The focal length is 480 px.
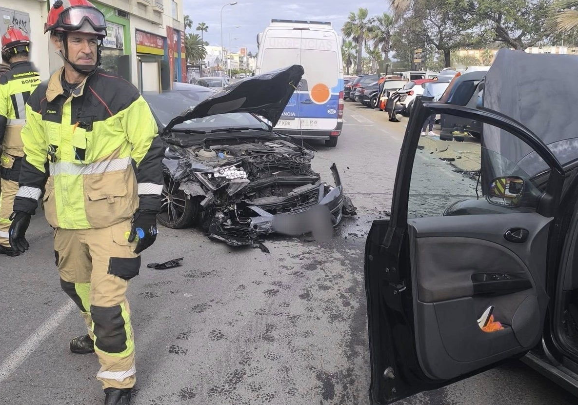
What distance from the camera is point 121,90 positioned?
8.08ft

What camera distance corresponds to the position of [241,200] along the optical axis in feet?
16.7

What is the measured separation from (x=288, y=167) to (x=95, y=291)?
3.47m

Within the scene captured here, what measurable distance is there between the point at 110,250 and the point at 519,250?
6.34 ft

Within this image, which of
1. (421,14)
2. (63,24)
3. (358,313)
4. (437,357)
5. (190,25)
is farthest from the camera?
(190,25)

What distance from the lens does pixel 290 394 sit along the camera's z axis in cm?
266

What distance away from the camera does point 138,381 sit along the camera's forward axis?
2.74 meters

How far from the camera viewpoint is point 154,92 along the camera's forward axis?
7057 mm

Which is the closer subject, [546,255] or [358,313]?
[546,255]

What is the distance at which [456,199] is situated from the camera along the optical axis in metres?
2.43

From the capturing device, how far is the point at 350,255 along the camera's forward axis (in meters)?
4.91

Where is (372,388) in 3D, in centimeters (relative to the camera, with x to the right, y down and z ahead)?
(35, 78, 202)

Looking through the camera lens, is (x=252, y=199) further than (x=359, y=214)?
No

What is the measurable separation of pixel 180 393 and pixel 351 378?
99 cm

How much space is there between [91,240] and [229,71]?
68173 millimetres

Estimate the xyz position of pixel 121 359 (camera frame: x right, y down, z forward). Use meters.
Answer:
(-0.85, 0.79, 2.43)

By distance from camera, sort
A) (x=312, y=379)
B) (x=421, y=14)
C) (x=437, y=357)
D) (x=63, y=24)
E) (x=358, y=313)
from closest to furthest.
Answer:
(x=437, y=357) < (x=63, y=24) < (x=312, y=379) < (x=358, y=313) < (x=421, y=14)

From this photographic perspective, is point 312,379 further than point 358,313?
No

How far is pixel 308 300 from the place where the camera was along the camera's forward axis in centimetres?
386

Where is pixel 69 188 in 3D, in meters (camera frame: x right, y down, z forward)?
(-1.10, -0.07, 2.41)

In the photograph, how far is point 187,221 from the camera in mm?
5412

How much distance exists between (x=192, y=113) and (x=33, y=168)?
118 inches

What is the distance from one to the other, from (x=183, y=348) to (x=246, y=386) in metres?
0.59
